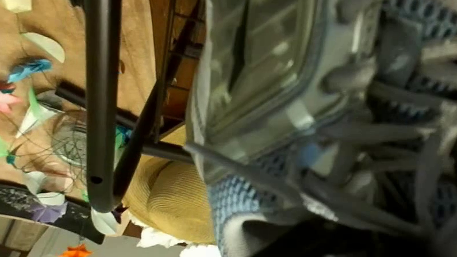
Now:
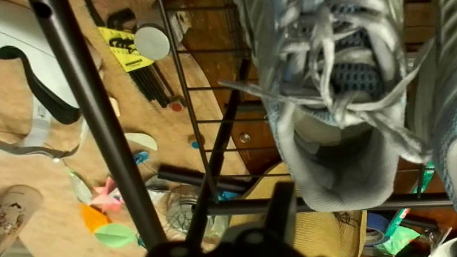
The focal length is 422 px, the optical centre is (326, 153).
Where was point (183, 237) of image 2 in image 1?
[65, 167]
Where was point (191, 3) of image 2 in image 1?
out of view
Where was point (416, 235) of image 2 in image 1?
hidden
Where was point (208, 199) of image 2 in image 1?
[145, 135]
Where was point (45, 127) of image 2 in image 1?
out of view
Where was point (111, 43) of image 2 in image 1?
out of view
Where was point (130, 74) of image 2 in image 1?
out of view
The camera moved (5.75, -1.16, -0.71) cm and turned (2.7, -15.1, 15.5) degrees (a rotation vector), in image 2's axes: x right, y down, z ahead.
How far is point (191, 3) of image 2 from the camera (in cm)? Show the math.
Same point in image 1: out of view, so can't triangulate
Depth ≈ 56.7 cm
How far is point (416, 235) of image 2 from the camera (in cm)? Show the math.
Same point in image 1: hidden, so can't triangulate
Depth ≈ 89.2 cm
